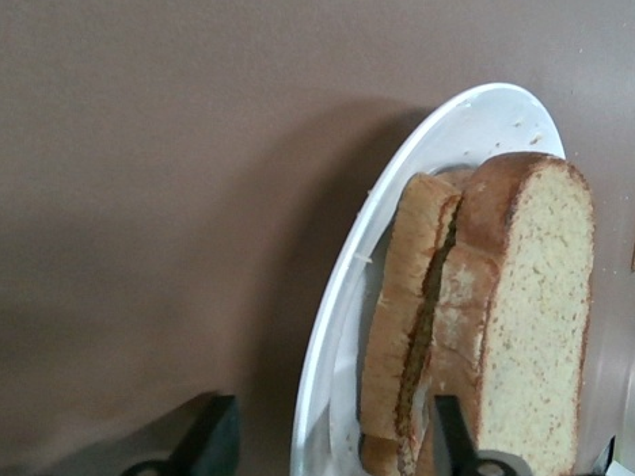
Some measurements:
[request] Find the top slice and give the pixel.
[reply] (533, 297)
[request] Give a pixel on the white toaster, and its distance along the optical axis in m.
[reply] White toaster not found.
[request] Give me the direct distance from pixel (129, 14) to pixel (476, 442).
[reply] 0.149 metres.
